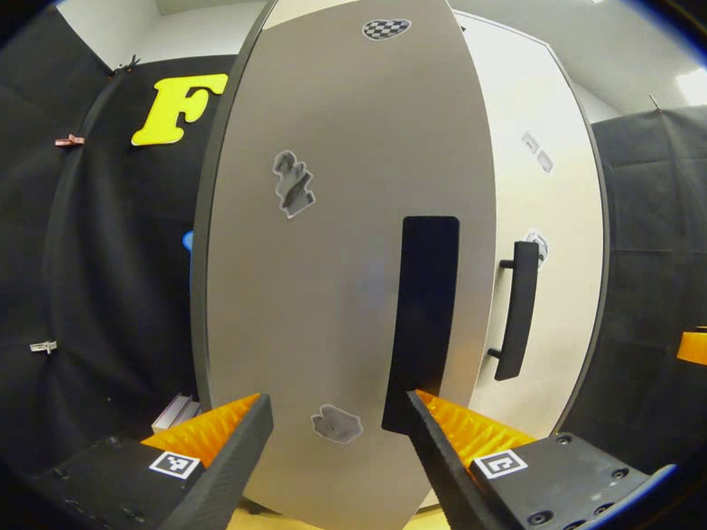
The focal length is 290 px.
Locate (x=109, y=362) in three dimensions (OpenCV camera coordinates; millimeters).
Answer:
(-760, 355, 616)

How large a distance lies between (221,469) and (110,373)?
38.02 inches

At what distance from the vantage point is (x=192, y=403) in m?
0.47

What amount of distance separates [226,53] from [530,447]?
135.6cm

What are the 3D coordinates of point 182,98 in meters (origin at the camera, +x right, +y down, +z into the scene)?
(-0.579, -0.652, 0.708)

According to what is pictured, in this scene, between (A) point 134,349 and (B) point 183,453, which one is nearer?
(B) point 183,453

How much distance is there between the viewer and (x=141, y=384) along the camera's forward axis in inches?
25.87

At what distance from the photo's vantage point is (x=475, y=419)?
10.4 cm

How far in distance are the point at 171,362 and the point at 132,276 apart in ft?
1.03

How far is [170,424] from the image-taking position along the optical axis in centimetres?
35.7

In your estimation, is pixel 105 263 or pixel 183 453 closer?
pixel 183 453

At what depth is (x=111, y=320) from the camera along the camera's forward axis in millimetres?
630

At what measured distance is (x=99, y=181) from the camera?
607mm

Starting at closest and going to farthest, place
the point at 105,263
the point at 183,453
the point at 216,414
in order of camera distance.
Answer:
the point at 183,453
the point at 216,414
the point at 105,263

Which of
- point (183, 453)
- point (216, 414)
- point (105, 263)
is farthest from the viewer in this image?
point (105, 263)

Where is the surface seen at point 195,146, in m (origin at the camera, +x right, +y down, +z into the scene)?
(-0.486, -0.418, 0.729)

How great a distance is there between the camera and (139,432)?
24.74 inches

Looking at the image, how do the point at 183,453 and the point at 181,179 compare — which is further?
the point at 181,179

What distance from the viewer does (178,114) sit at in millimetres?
705

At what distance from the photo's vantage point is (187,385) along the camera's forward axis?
2.324 ft

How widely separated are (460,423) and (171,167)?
0.95 meters

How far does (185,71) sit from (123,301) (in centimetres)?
95.7

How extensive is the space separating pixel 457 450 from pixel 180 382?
2.969 ft
